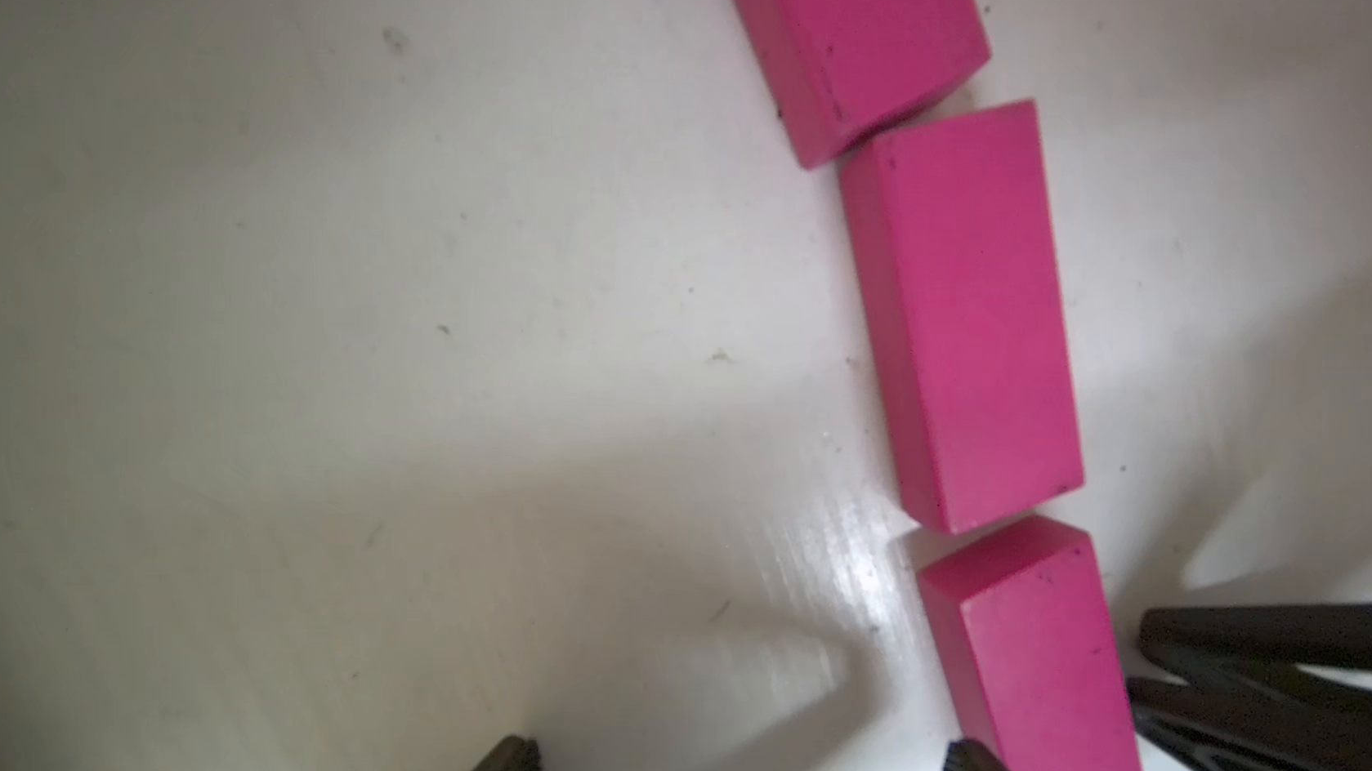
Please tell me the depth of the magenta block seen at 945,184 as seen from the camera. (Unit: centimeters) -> 8.2 cm
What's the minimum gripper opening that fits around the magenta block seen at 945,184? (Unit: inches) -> 1.2 in
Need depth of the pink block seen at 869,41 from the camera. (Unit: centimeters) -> 7.7 cm
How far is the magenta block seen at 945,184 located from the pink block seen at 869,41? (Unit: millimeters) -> 21 mm
